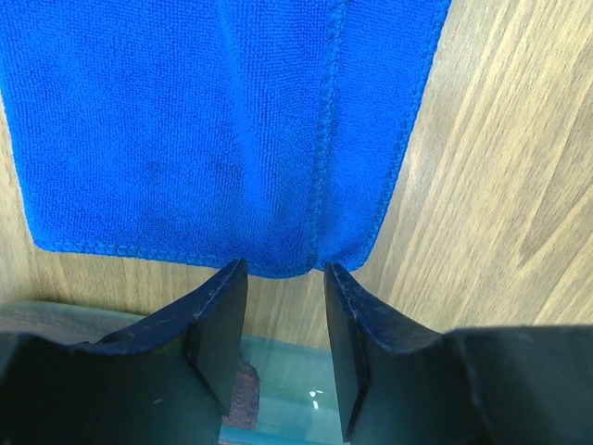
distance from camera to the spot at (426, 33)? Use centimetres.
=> It's roughly 12.5 centimetres from the lens.
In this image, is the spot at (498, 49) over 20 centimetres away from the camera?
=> no
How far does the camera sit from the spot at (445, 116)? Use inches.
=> 5.6 inches, roughly.
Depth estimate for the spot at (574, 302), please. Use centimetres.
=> Its depth is about 18.7 centimetres.
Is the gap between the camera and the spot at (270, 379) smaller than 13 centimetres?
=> no
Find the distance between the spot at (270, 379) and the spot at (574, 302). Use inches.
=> I get 6.8 inches.
